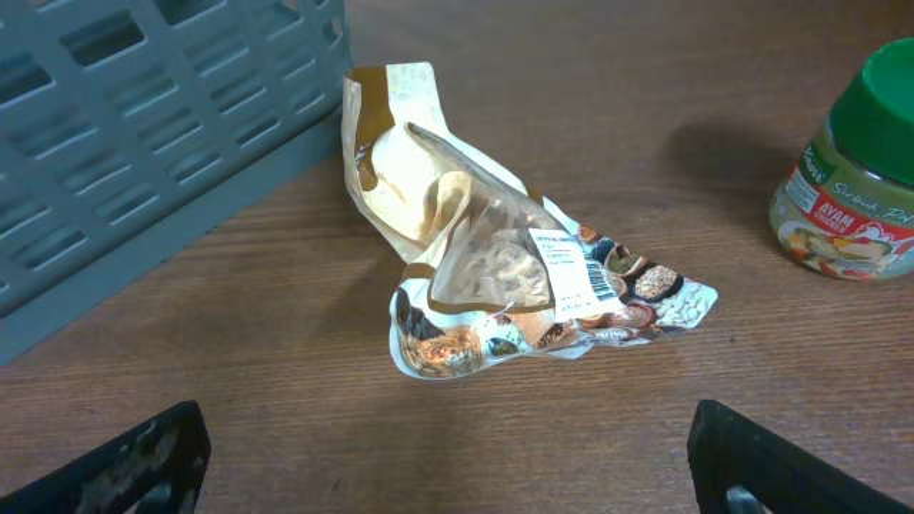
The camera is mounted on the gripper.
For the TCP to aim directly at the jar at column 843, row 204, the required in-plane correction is 16 cm to the right and 1 cm up.
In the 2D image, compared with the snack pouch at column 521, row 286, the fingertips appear lower.
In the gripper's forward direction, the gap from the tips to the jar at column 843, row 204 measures 11 cm.
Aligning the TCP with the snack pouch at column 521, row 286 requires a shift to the right.
